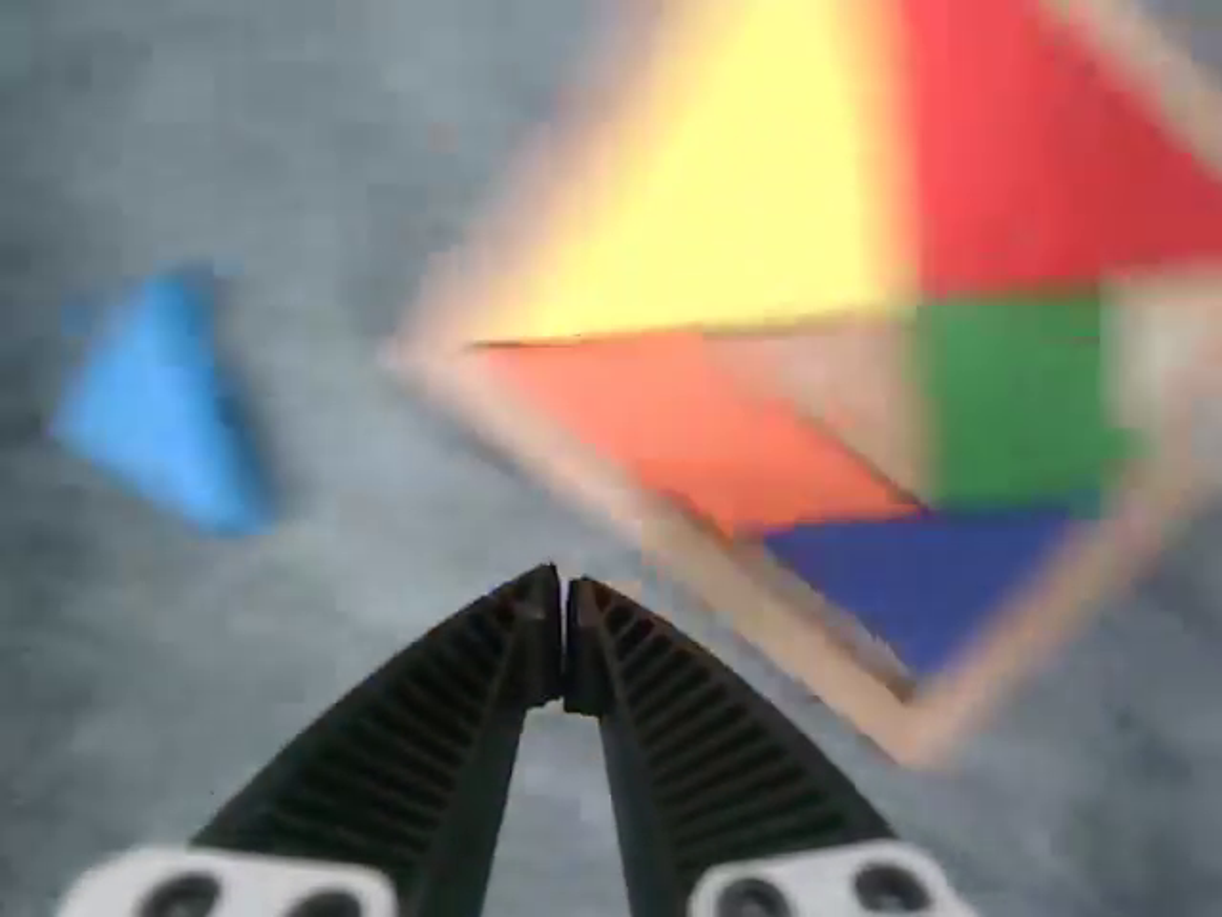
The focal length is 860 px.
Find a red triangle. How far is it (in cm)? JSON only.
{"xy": [1032, 136], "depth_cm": 14.4}
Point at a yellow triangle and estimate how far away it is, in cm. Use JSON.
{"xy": [745, 211], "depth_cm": 14.5}
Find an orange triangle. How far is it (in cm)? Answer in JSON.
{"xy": [709, 430], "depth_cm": 15.4}
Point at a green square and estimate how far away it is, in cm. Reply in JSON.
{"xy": [1012, 392], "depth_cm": 15.4}
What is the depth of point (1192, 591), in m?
0.170
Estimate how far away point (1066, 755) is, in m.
0.176
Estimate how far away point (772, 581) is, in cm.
16.3
